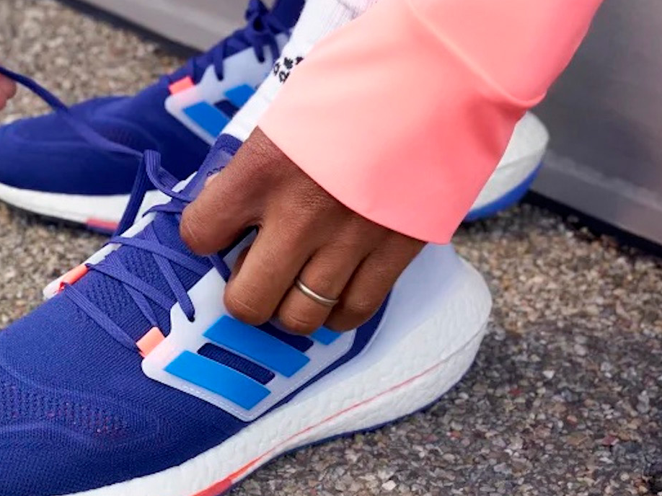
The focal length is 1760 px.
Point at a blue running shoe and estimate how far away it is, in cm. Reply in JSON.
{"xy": [152, 378], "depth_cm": 72.1}
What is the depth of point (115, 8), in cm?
116.0
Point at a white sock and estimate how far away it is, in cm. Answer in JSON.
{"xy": [325, 3], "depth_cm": 70.8}
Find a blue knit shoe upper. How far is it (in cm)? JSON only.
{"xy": [144, 113], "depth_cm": 88.4}
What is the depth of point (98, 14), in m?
1.17
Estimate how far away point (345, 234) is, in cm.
63.6
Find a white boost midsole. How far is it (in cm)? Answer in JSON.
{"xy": [316, 414], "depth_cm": 76.2}
